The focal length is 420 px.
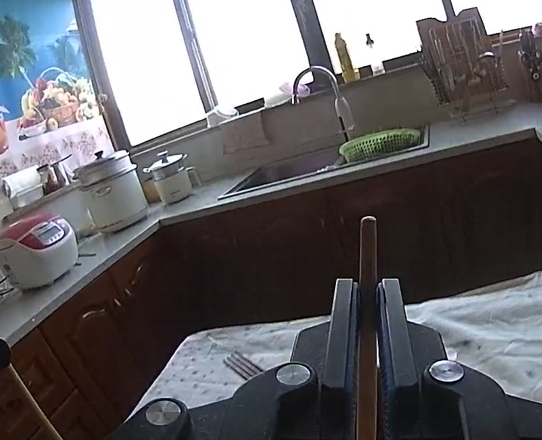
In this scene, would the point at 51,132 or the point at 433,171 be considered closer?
the point at 433,171

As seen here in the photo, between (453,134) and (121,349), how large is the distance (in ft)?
4.128

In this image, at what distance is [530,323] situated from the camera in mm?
423

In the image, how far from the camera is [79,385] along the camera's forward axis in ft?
3.571

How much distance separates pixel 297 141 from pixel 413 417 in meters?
1.751

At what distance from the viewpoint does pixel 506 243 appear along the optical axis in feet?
3.727

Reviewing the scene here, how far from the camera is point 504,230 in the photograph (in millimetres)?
1123

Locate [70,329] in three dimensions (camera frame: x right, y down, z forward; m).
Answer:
(-0.596, 0.323, 1.109)

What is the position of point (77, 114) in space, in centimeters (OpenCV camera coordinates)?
(-103.6, -51.0, 200.3)

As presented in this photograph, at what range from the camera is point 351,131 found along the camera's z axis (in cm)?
166.1

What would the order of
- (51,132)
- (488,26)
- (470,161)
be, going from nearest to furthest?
(470,161), (488,26), (51,132)

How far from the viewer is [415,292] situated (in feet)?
4.296

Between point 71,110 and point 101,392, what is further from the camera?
point 71,110

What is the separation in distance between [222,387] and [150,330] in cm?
90.8

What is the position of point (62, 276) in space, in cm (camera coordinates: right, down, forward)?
(-68.2, 19.0, 124.6)

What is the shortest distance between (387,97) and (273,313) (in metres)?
0.950

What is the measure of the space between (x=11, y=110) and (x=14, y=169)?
0.873 feet

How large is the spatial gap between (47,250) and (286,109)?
1106mm

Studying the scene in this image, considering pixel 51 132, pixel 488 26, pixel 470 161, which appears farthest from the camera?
pixel 51 132

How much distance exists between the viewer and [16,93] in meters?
1.662

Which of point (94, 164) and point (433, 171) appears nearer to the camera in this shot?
point (433, 171)

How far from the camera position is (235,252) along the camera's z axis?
4.936 feet

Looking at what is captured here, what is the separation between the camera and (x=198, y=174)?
79.08 inches
